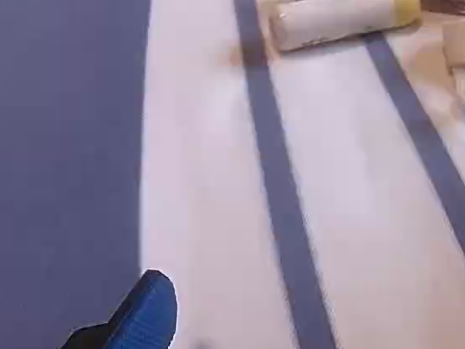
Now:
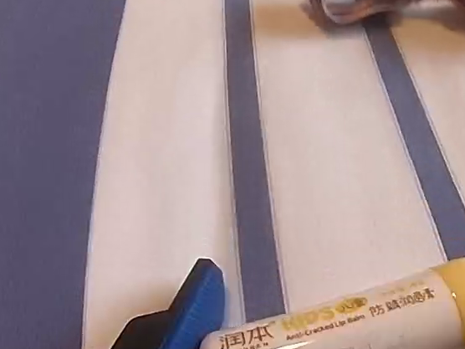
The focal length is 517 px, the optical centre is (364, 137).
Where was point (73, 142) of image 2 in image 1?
[120, 112]
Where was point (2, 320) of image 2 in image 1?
[69, 248]
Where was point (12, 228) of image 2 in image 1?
[73, 180]
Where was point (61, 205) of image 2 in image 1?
[115, 158]
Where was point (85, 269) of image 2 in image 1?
[140, 200]
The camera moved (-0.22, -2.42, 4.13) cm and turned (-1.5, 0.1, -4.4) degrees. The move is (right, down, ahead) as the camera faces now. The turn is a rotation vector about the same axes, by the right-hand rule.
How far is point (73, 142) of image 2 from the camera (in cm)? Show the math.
Same point in image 1: (120, 112)
Lens distortion: too large to triangulate
Depth ~ 14.9 cm
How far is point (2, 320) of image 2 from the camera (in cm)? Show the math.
Same point in image 1: (69, 248)
Lens distortion: too large to triangulate
Depth ~ 10.9 cm
